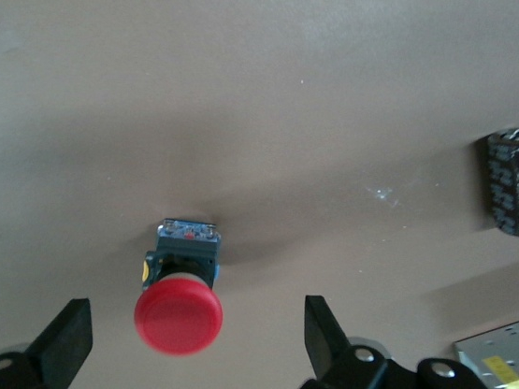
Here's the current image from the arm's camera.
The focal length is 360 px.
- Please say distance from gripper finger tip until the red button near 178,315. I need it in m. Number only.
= 0.013
